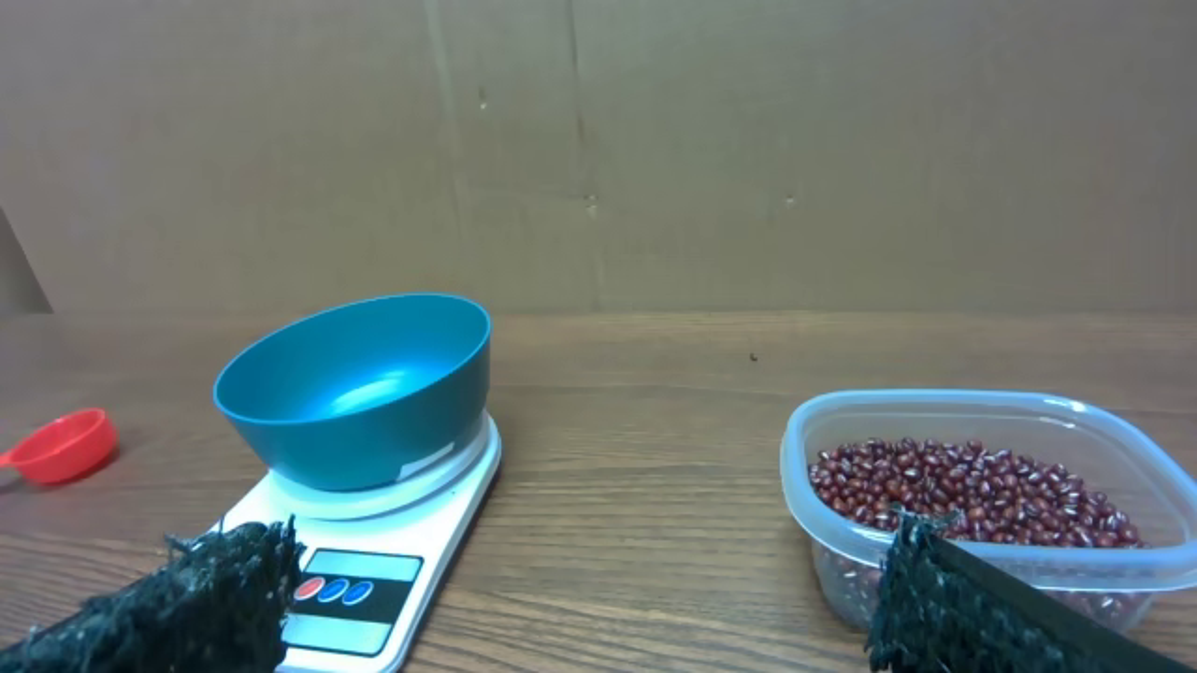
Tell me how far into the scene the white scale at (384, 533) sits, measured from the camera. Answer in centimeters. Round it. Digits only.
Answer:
34
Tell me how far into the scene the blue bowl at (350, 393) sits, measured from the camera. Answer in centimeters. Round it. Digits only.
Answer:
44
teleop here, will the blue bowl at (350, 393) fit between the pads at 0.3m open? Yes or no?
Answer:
yes
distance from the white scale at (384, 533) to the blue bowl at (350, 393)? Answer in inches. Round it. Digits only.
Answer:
5
